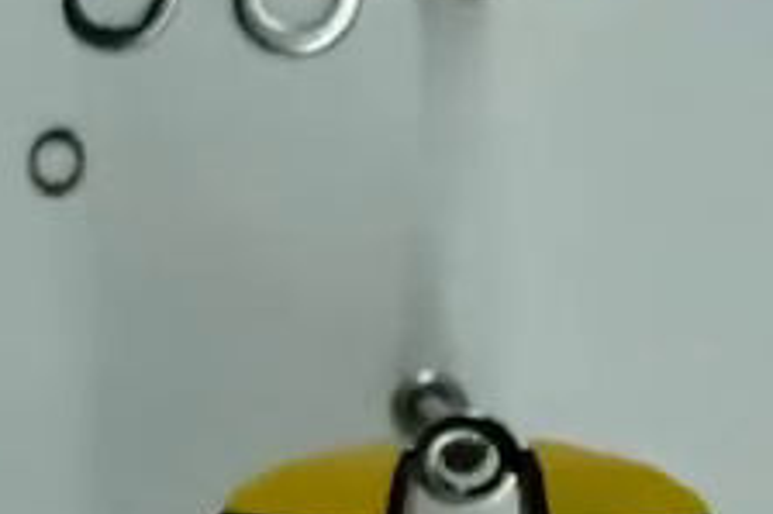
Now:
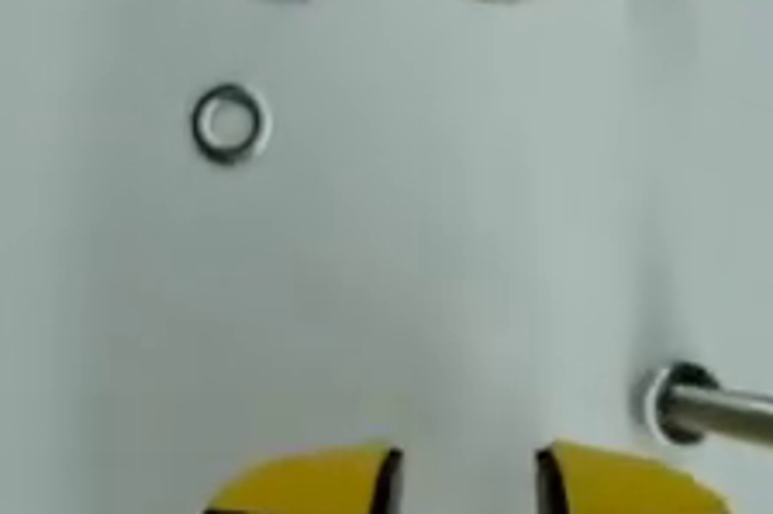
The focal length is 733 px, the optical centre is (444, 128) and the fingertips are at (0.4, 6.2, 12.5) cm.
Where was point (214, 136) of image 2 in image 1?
[47, 173]
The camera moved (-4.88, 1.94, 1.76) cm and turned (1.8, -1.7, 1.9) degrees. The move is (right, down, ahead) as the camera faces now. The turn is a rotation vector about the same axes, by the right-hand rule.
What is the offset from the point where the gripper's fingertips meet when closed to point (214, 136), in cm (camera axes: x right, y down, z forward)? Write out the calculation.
Match in image 1: (47, 173)
Lens distortion: too large to triangulate
Estimated depth ~ 16.3 cm
Right of the camera ~ -5.3 cm
Down from the camera ~ 0.2 cm
Offset = (right, down, depth) - fingertips = (-5.3, 0.2, 16.3) - (0.4, 6.2, 12.5) = (-5.7, -6.0, 3.8) cm
Would closing now pinch that exact spot? no
